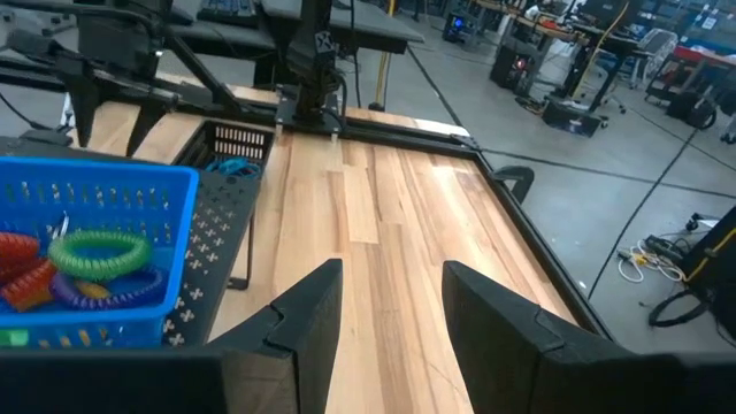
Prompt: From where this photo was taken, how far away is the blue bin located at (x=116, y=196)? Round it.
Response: Roughly 22 cm

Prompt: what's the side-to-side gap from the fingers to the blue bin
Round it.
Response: Left 16 cm

